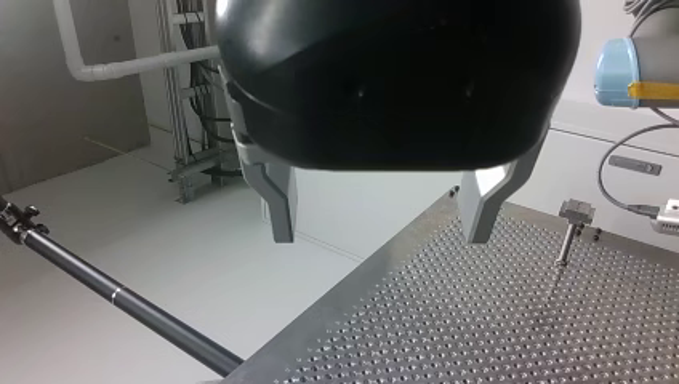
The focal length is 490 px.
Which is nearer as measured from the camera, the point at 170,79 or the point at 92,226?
the point at 92,226

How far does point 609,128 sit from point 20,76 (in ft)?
8.050

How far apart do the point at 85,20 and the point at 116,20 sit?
15.6 centimetres

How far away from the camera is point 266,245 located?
6.929 feet

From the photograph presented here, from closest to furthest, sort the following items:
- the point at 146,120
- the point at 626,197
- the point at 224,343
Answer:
1. the point at 626,197
2. the point at 224,343
3. the point at 146,120

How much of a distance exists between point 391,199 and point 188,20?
1.331 m

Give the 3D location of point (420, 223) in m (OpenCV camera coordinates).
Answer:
(0.136, 0.029, 0.877)

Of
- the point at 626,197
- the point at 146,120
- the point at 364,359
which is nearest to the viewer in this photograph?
the point at 364,359

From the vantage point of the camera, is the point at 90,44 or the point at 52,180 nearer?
the point at 90,44

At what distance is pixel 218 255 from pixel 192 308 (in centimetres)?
33.4

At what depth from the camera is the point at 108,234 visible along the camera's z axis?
6.976ft

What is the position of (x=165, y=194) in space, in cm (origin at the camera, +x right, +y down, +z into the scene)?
(-91.1, -6.5, 247.9)

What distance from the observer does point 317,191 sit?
6.763 feet

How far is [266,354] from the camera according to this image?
1.910ft

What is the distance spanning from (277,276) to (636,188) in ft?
4.129

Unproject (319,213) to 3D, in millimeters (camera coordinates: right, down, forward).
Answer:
(-111, 28, 2102)

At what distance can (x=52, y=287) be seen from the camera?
191.1cm

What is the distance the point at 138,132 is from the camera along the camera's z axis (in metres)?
2.883

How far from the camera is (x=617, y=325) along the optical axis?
660 millimetres

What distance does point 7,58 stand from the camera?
2.202m

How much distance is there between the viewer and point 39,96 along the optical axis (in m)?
2.372

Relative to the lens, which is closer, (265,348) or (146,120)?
(265,348)

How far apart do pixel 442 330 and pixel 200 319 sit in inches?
49.03
